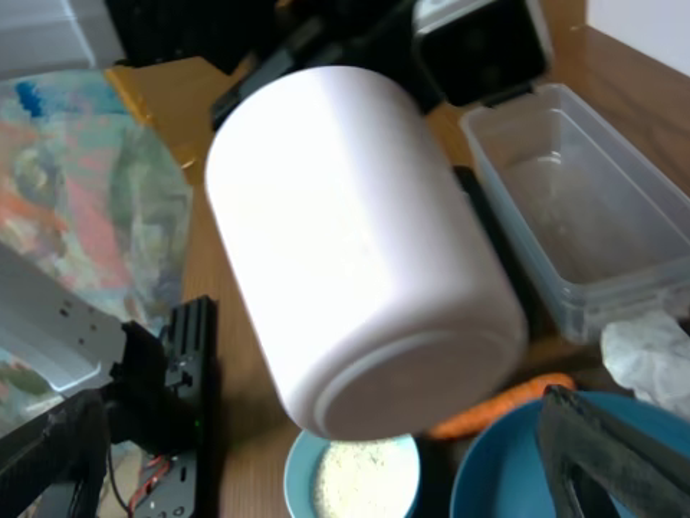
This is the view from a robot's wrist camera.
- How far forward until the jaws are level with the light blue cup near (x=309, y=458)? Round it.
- 25cm along the approach axis.
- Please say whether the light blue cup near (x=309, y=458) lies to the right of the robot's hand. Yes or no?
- No
